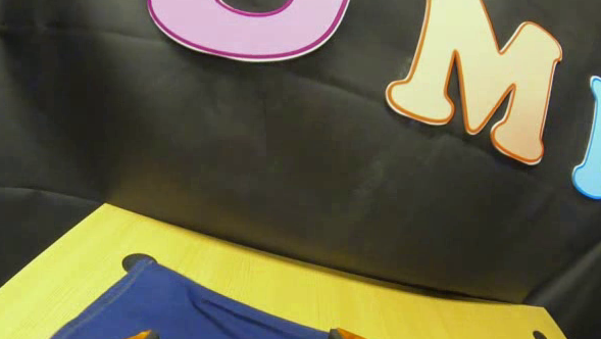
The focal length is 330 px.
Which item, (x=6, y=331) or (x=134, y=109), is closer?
(x=6, y=331)

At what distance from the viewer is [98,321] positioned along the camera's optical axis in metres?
0.280

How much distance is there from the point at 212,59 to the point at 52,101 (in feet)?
0.963

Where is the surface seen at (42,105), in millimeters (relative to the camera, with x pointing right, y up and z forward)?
(-431, 142, 421)

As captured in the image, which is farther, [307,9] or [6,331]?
[307,9]

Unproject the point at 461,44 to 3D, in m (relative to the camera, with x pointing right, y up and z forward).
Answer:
(0.227, 0.199, 0.382)

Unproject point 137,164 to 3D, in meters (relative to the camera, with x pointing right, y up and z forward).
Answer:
(-0.257, 0.013, 0.470)

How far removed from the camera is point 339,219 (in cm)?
49.4

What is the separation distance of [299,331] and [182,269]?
0.655ft

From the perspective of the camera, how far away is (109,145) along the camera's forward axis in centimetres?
45.5

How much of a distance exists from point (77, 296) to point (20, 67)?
459 millimetres

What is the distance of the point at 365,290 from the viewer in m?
0.518

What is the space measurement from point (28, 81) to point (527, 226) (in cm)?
93.8

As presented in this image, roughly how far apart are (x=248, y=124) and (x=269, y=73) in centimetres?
8.5

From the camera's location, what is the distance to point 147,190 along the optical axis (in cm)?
49.0

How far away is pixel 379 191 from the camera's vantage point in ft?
1.546

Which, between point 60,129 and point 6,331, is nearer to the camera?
point 6,331

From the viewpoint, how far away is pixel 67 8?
1.191 ft

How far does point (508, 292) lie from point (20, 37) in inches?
43.82

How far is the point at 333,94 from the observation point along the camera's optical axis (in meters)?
0.420

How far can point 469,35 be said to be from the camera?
1.234 feet
